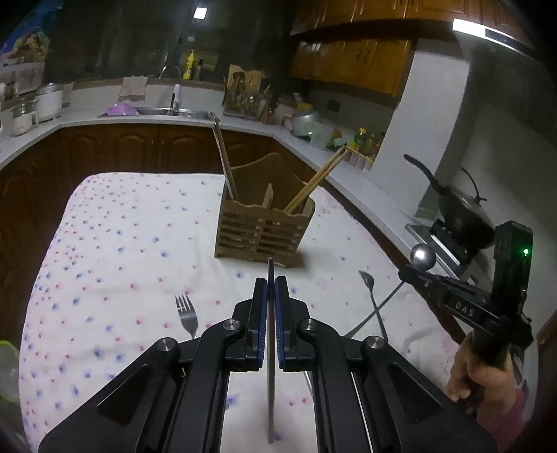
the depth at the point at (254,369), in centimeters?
6.2 cm

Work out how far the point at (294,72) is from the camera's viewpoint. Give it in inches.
59.5 in

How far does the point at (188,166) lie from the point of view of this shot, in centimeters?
123.8 cm

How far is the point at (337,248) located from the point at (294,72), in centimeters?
174.5 cm

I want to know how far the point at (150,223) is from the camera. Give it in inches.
15.1 in

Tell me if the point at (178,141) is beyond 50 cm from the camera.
yes

